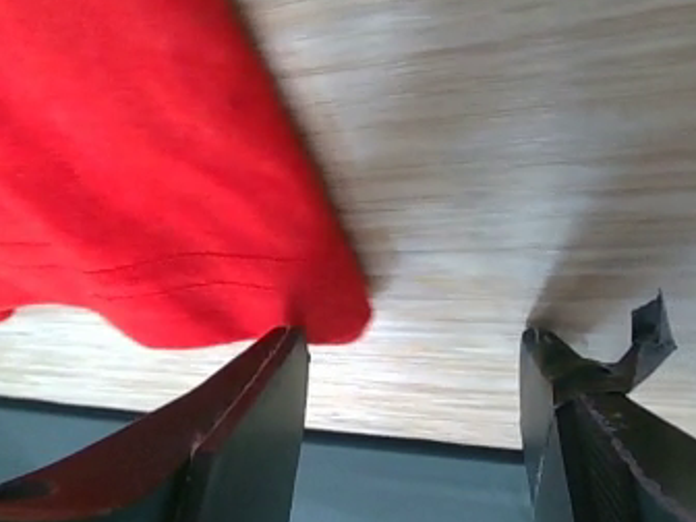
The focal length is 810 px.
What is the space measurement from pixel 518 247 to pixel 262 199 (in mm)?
43

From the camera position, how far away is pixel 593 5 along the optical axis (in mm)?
92

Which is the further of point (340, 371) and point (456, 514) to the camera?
point (456, 514)

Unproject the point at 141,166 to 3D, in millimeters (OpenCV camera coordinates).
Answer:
(-34, -16, 140)

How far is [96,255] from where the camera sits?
0.527 feet

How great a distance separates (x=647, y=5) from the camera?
0.09 metres

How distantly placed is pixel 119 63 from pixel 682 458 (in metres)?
0.09

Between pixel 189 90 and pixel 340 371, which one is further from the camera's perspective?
pixel 340 371

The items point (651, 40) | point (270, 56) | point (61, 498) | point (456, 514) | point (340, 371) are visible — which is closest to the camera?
point (61, 498)

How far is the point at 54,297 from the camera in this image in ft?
0.64

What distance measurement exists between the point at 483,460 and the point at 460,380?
30mm

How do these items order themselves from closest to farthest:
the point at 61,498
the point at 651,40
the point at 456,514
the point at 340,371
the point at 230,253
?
the point at 61,498, the point at 651,40, the point at 230,253, the point at 340,371, the point at 456,514

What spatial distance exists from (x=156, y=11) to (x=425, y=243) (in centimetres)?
5.6

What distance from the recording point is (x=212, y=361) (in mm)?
204

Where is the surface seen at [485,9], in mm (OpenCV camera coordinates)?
(17, -31, 99)

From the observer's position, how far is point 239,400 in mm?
103

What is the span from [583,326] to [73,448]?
0.21 meters

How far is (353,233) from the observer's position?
0.14 meters

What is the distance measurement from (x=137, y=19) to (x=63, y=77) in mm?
21

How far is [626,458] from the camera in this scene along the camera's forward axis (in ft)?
0.27

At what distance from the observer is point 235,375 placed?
0.372 ft

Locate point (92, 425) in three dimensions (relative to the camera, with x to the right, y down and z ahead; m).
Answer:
(-0.081, 0.052, 0.268)

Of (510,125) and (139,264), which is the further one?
(139,264)
